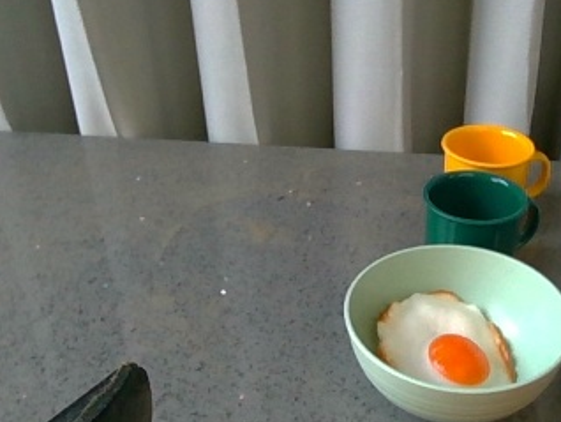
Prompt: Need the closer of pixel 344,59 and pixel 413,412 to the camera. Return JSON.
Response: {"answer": "pixel 413,412"}

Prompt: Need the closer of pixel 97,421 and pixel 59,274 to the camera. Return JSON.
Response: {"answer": "pixel 97,421"}

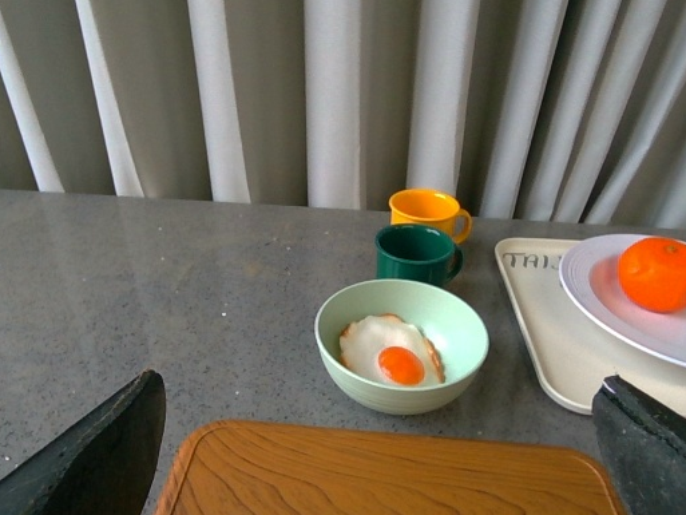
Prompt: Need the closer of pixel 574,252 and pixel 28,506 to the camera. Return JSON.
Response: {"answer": "pixel 28,506"}

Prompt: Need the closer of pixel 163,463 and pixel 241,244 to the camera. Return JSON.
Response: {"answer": "pixel 163,463"}

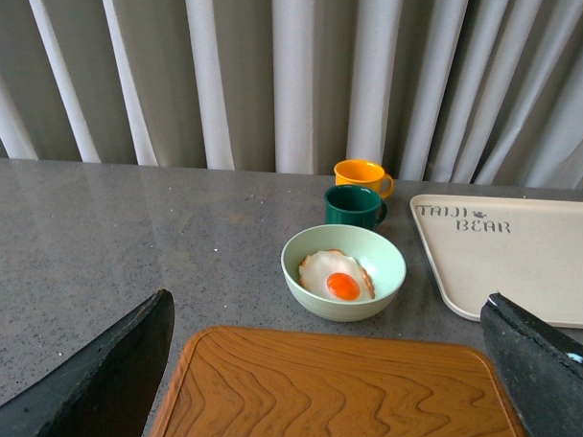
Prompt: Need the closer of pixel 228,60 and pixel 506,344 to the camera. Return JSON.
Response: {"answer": "pixel 506,344"}

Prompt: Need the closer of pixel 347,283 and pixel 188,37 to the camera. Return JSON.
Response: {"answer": "pixel 347,283"}

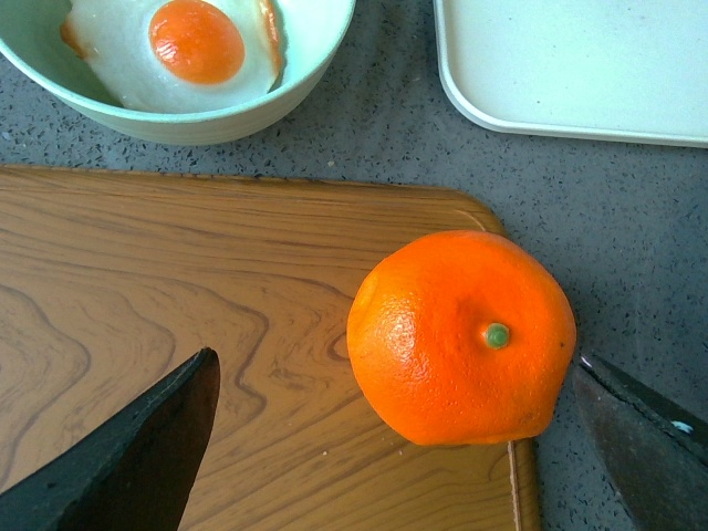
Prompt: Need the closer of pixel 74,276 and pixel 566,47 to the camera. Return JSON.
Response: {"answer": "pixel 74,276"}

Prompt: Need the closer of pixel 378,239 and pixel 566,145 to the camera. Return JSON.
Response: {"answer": "pixel 378,239"}

